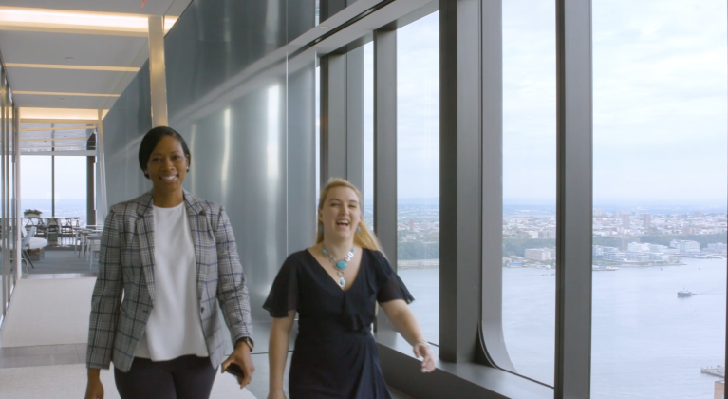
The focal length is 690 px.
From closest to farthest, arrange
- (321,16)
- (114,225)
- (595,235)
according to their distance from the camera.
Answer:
(114,225)
(595,235)
(321,16)

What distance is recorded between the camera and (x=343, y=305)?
240cm

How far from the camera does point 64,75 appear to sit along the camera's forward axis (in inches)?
372

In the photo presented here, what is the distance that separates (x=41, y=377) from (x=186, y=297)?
434 cm

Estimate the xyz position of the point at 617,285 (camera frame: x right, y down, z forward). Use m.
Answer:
(1.45, 0.49, 3.94)

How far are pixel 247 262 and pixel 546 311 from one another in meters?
3.25

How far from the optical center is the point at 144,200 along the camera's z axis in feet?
7.89

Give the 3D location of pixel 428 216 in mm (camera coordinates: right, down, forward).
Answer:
(580, 149, 6188)

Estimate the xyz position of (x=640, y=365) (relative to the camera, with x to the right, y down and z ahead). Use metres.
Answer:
(1.51, 0.91, 3.77)

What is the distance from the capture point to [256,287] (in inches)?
271

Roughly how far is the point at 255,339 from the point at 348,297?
15.1ft

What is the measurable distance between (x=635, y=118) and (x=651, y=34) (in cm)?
45

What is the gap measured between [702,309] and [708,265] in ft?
0.71

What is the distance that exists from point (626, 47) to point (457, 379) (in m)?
2.45

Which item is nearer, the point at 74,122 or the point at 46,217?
the point at 74,122

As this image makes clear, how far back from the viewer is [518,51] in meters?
4.85

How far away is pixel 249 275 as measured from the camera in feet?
22.5

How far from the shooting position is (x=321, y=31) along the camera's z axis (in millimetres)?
6836

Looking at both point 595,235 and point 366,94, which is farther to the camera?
point 366,94

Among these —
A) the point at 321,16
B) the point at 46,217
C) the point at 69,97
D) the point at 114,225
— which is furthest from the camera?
the point at 46,217

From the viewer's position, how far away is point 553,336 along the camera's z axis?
180 inches

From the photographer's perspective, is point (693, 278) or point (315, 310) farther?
point (693, 278)

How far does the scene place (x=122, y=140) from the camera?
25.7 ft
